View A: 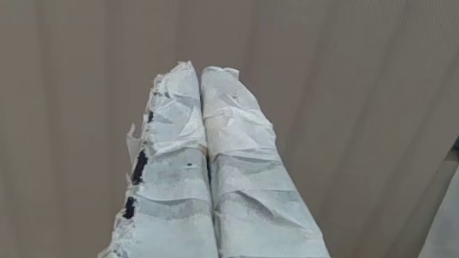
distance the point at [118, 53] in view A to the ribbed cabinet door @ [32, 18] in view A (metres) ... 0.060
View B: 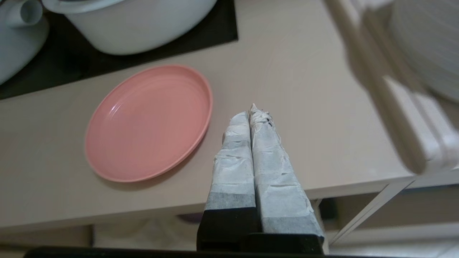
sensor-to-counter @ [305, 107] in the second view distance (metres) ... 0.300
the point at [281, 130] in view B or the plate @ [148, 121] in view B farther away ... plate @ [148, 121] in view B
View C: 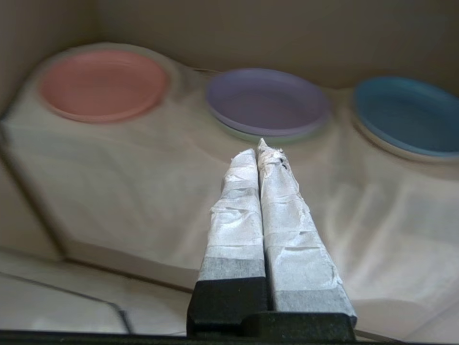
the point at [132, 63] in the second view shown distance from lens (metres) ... 0.442
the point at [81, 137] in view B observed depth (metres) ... 0.375
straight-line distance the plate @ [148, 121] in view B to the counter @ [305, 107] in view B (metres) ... 0.229
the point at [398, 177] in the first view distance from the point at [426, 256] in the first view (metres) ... 0.152
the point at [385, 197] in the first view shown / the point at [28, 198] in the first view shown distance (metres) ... 0.300
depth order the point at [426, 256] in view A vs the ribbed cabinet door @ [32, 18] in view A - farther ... point at [426, 256] in view A
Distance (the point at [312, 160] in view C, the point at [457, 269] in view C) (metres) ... 0.280
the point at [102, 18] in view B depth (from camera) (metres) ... 0.374
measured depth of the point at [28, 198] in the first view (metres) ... 0.462
